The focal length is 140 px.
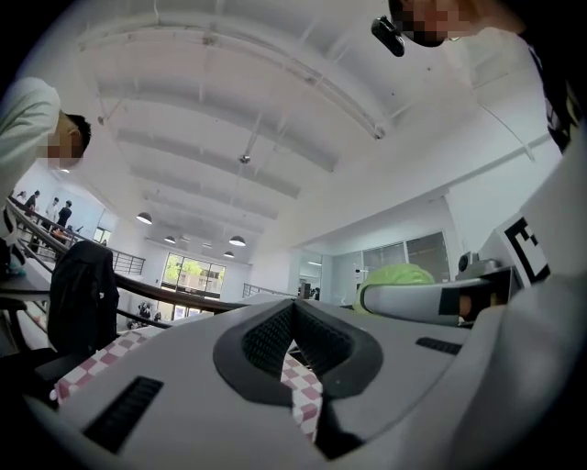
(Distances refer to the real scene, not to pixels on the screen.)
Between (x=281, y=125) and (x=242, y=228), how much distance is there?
435.8cm

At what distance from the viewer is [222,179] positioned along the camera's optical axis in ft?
11.67

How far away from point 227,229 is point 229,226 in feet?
1.18

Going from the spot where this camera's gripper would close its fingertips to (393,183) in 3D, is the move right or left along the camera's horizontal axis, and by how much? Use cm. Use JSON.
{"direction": "right", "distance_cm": 131.8}

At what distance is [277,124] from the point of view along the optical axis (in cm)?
209.8

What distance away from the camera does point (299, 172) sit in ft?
10.47

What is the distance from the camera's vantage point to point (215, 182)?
3673 mm

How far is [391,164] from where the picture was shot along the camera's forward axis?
1573 mm

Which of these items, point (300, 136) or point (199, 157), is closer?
point (300, 136)

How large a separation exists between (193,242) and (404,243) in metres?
7.91

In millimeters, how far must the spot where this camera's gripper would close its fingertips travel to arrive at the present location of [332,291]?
4892

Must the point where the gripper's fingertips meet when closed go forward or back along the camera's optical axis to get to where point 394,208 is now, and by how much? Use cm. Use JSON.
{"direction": "forward", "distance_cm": 144.5}

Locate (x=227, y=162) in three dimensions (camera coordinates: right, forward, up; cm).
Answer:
(-164.3, 312.9, 181.4)

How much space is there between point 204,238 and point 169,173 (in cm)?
340.0

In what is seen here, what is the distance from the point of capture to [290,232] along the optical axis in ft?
12.59

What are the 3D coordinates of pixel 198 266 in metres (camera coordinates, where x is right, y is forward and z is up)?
(-4.285, 5.543, -1.549)

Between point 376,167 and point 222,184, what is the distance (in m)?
3.94

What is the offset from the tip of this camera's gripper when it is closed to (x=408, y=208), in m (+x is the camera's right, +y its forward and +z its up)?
(1.527, 1.390, 0.371)

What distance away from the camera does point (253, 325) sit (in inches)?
2.56

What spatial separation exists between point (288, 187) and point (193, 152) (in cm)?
270.9

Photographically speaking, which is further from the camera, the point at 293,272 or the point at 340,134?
the point at 293,272

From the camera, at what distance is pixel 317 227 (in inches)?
111.07

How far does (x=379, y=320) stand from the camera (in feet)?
0.21

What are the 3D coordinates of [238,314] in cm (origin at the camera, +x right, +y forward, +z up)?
(-3.3, 7.5, -5.0)

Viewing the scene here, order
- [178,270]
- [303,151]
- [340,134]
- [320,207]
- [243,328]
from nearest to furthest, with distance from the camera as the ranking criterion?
[243,328] → [340,134] → [303,151] → [320,207] → [178,270]

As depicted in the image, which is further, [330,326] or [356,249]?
[356,249]

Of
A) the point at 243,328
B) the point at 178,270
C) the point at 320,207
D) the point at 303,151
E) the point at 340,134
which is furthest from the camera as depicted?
the point at 178,270
